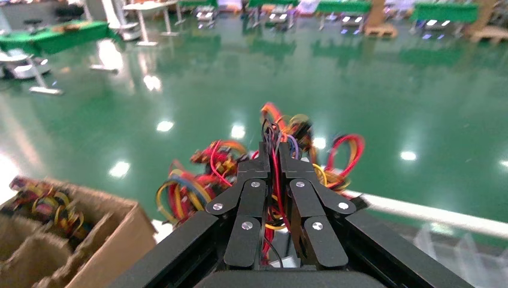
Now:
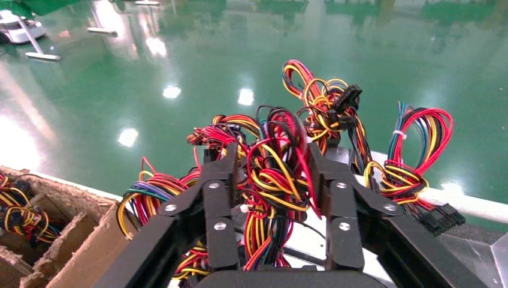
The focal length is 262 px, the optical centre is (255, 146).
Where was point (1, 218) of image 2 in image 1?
[51, 214]
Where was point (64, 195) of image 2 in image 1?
[95, 201]
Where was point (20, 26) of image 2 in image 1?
[26, 63]
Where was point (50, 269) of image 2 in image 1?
[86, 252]
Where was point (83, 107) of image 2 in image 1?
[82, 138]
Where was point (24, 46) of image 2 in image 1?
[29, 81]
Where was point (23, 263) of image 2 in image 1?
[68, 247]
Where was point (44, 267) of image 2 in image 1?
[83, 250]
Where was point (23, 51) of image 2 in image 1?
[27, 86]
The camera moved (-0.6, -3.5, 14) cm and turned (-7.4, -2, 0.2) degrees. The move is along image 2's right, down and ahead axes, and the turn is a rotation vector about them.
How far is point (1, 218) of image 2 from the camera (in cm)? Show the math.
Same point in image 1: (51, 214)
Lens distortion: small
Without the rotation = (51, 214) rotated by (7.4, 2, -0.2) degrees = (70, 178)
Shift in x = 70 - 1 = 69 px
Pixels from centre = 70 - 255 = -185 px
Depth = (focal length * move right - pixels from centre * move ahead) / shift = (262 * (-0.6) - (-185) * 14) / 69 = (-157.2 - (-2590)) / 69 = 2432.8 / 69 = 35.3 cm
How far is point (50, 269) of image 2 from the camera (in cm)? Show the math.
Same point in image 1: (86, 252)
Lens distortion: small
Without the rotation = (86, 252) rotated by (7.4, 2, -0.2) degrees = (106, 213)
Shift in x = 106 - 50 = 56 px
Pixels from centre = 106 - 255 = -149 px
Depth = (focal length * move right - pixels from centre * move ahead) / shift = (262 * (-0.6) - (-149) * 14) / 56 = (-157.2 - (-2086)) / 56 = 1928.8 / 56 = 34.4 cm
